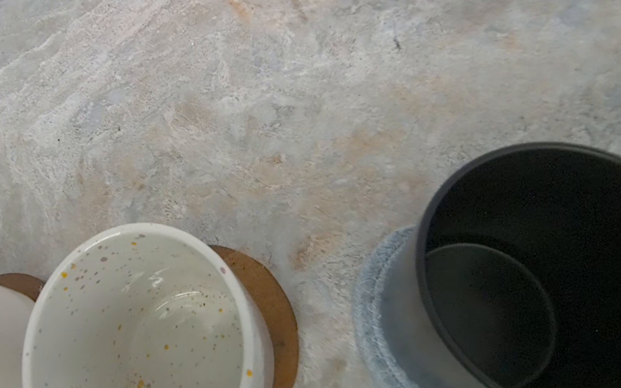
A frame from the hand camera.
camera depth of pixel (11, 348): 189 mm
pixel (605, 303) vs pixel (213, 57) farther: pixel (213, 57)
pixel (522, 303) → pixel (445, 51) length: 149 mm
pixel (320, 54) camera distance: 311 mm
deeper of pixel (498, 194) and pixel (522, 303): pixel (522, 303)
